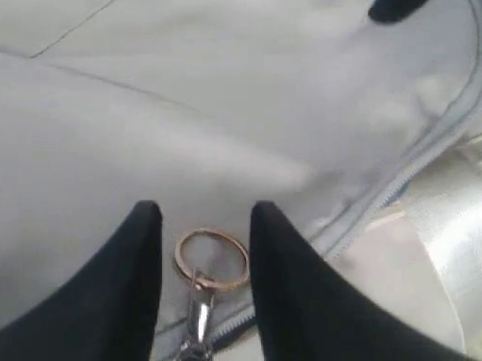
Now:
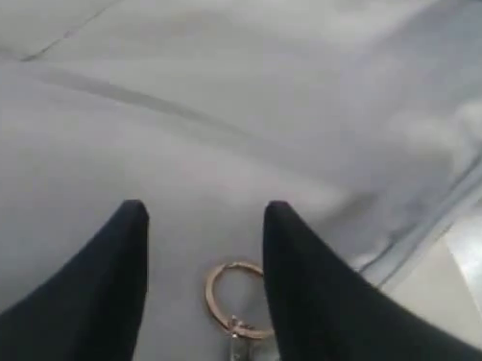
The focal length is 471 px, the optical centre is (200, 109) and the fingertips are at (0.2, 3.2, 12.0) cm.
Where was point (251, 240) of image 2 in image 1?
[225, 214]
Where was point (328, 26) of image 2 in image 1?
[305, 21]
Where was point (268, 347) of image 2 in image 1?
[230, 300]
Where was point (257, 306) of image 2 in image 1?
[222, 264]
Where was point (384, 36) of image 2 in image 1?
[355, 29]
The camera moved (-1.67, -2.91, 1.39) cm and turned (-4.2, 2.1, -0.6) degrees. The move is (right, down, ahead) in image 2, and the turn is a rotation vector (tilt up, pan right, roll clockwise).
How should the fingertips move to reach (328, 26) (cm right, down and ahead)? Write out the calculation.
Same point in image 1: (305, 21)
Lens distortion: small
With the camera's turn undone = (305, 21) rotated by (4.2, -2.1, 0.6) degrees = (290, -13)
Parallax in y = -13 - 26 = -39 px
Pixels from centre = -13 - 109 = -122 px
Depth = (focal length × move down - pixels from centre × move ahead) / parallax = (471 × (-2.91) - (-122) × 1.39) / (-39) = (-1370.61 - (-169.58)) / (-39) = -1201.03 / (-39) = 30.8 cm
Right of the camera = (x - centre x) × depth / focal length = (328 - 200) × 30.8 / 471 = 8.4 cm
Down from the camera = (y - centre y) × depth / focal length = (26 - 109) × 30.8 / 471 = -5.4 cm
Offset = (right, down, depth) - fingertips = (8.4, -5.4, 30.8) - (0.2, 3.2, 12.0) = (8.2, -8.6, 18.8) cm
Would the fingertips close on that exact spot? no
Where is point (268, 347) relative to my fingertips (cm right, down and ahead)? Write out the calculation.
Same point in image 1: (230, 300)
Lens distortion: small
With the camera's turn undone = (230, 300) rotated by (4.2, -2.1, 0.6) degrees = (210, 261)
Parallax in y = 261 - 347 = -86 px
Pixels from centre = 261 - 109 = 152 px
Depth = (focal length × move down - pixels from centre × move ahead) / parallax = (471 × (-2.91) - 152 × 1.39) / (-86) = (-1370.61 - 211.28) / (-86) = -1581.89 / (-86) = 18.4 cm
Right of the camera = (x - centre x) × depth / focal length = (268 - 200) × 18.4 / 471 = 2.7 cm
Down from the camera = (y - centre y) × depth / focal length = (347 - 109) × 18.4 / 471 = 9.3 cm
Offset = (right, down, depth) - fingertips = (2.7, 9.3, 18.4) - (0.2, 3.2, 12.0) = (2.5, 6.1, 6.4) cm
Would the fingertips close on that exact spot? no
